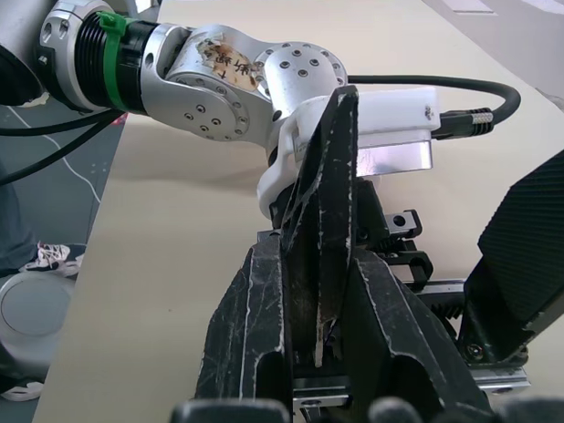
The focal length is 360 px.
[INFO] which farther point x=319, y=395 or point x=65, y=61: Point x=65, y=61
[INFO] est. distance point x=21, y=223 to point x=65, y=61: 94.8 cm
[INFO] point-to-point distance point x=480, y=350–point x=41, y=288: 37.2 cm
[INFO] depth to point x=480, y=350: 11.4 cm
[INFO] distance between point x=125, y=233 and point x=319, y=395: 16.9 cm
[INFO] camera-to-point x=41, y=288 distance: 34.1 cm
